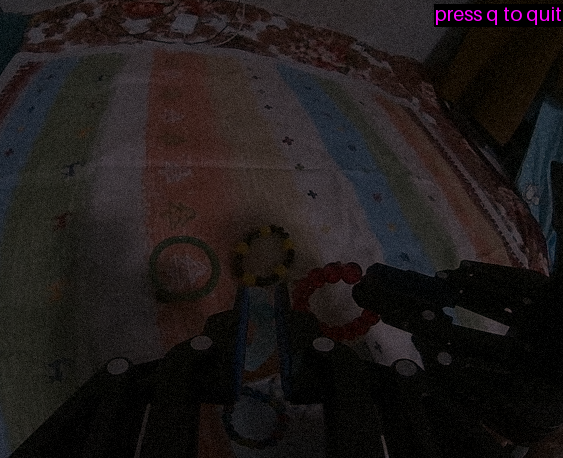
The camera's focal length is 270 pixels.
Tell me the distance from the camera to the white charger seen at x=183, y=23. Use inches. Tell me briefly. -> 23.2 in.
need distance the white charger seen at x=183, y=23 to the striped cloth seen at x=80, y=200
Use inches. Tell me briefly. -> Approximately 26.5 in.
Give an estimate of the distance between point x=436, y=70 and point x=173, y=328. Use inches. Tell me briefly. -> Around 59.1 in, point to point.
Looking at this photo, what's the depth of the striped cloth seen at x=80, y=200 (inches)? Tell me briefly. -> 9.8 in, roughly.
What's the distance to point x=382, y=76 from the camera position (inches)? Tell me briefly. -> Estimated at 35.2 in.
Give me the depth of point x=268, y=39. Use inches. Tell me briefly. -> It's roughly 27.4 in from the lens.
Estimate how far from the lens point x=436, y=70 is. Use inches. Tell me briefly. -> Its depth is about 40.7 in.
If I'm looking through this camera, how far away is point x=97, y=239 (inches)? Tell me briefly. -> Somewhere near 9.3 in.
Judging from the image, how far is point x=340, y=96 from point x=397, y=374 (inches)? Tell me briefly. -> Looks like 28.7 in.
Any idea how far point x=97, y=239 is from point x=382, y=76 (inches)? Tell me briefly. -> It's about 42.5 in.
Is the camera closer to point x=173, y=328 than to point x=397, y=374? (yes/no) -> No
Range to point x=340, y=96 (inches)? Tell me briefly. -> Somewhere near 26.0 in.
